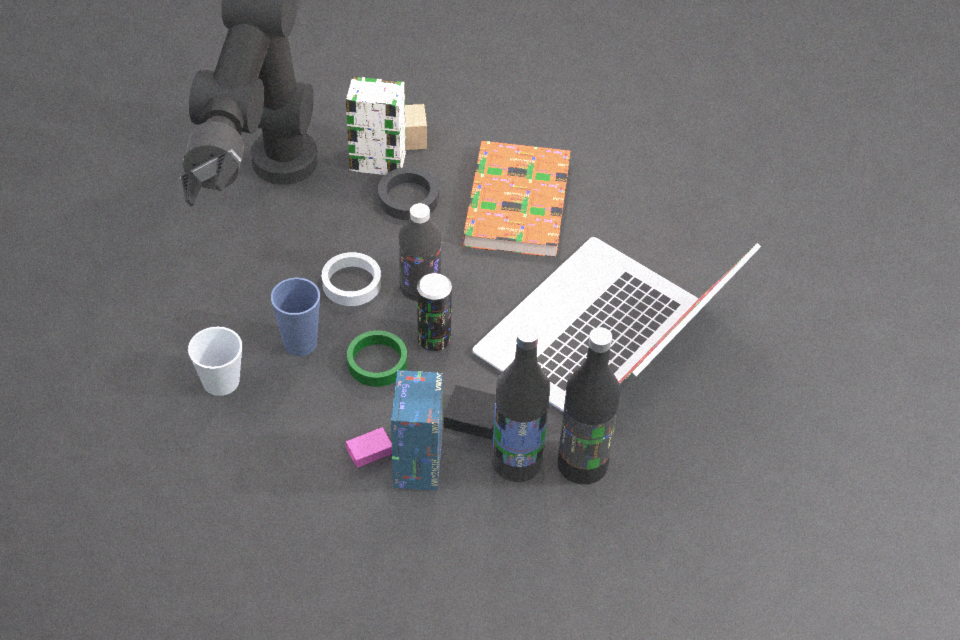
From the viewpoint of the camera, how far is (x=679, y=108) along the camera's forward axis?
2736 mm

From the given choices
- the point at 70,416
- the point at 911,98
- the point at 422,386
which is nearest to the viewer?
the point at 422,386

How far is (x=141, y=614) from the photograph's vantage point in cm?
204.3

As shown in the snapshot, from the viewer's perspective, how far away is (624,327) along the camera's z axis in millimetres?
2379

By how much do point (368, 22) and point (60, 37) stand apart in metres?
0.58

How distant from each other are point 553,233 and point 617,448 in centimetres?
42.5

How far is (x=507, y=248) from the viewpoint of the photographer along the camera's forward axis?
2.49 m

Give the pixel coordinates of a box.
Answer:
(471,412)

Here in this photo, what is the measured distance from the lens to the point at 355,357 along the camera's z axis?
2341 millimetres

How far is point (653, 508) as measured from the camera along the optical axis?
7.140ft

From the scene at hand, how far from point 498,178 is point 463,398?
478mm

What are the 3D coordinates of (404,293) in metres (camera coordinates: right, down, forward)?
(-0.123, -0.043, 2.422)

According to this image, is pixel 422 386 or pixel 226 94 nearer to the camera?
pixel 422 386

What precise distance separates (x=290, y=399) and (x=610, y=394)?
0.53 meters

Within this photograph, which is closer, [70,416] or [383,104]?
[70,416]

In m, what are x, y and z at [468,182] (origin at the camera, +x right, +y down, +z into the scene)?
(-0.020, -0.240, 2.598)

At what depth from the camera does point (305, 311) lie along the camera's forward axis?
7.379 ft

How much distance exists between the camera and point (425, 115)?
262.3 centimetres
